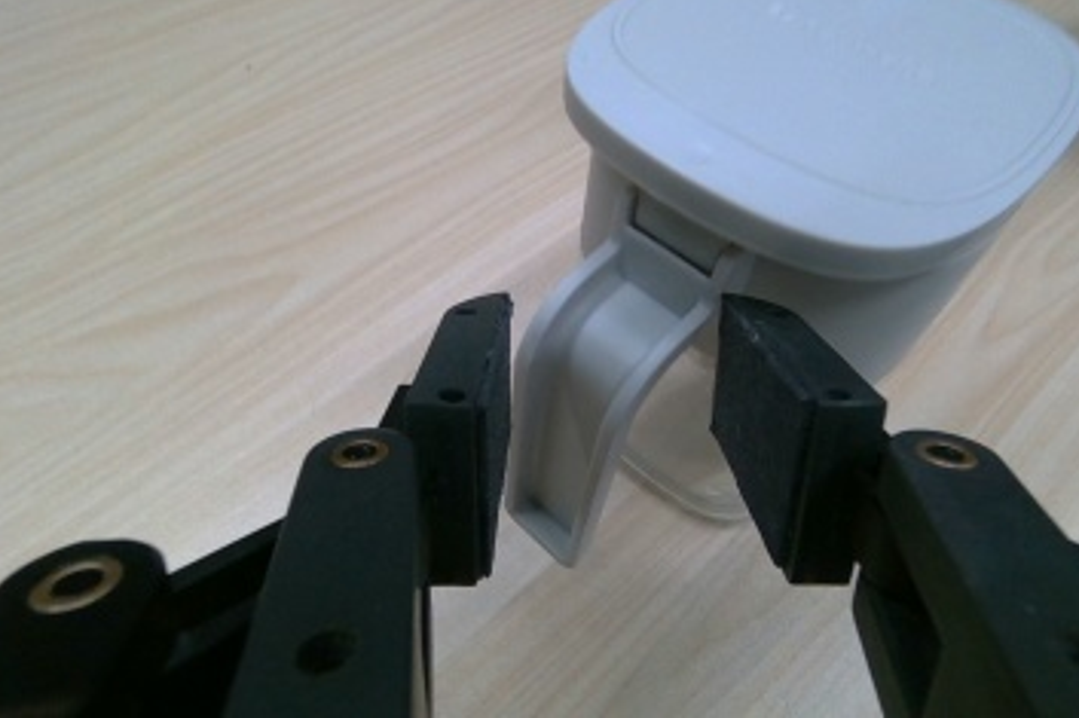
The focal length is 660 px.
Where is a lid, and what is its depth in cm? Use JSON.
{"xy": [845, 117], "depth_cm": 10.2}
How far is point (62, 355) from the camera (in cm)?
19.9
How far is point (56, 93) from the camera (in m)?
0.273
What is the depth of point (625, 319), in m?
0.110
